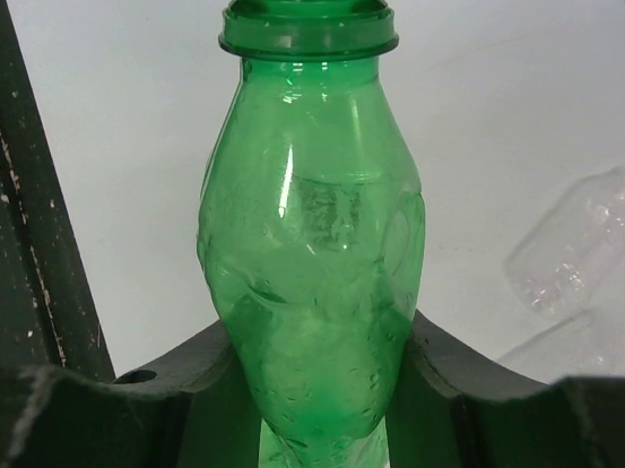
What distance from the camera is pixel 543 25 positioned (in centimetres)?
51.4

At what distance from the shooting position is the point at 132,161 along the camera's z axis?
1.125 feet

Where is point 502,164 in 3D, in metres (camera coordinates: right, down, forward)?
(0.193, -0.071, 0.443)

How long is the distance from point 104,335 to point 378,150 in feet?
0.938

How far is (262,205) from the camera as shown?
0.083 meters

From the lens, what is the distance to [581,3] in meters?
0.543

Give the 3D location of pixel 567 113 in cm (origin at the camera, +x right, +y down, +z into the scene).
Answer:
(28.8, -13.6, 48.8)

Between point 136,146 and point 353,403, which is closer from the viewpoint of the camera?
point 353,403

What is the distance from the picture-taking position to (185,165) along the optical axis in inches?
13.91

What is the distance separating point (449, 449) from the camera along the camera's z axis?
5.9 cm

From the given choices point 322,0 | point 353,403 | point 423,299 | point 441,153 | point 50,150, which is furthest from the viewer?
point 441,153

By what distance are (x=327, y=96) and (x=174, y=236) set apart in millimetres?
279

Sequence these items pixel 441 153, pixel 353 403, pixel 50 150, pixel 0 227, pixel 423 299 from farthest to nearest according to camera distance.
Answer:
pixel 441 153
pixel 423 299
pixel 50 150
pixel 0 227
pixel 353 403

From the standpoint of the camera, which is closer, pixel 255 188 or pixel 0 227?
pixel 255 188

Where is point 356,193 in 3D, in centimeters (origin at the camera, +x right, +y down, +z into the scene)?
(0.8, -0.8, 8.4)

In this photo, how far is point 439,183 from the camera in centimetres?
41.5

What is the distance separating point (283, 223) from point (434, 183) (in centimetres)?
35.5

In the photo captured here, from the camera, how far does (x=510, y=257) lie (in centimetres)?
41.6

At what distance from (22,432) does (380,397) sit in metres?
0.084

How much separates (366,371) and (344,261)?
0.028m

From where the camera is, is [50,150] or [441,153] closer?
[50,150]

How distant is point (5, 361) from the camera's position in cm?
28.5

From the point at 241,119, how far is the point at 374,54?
0.027m
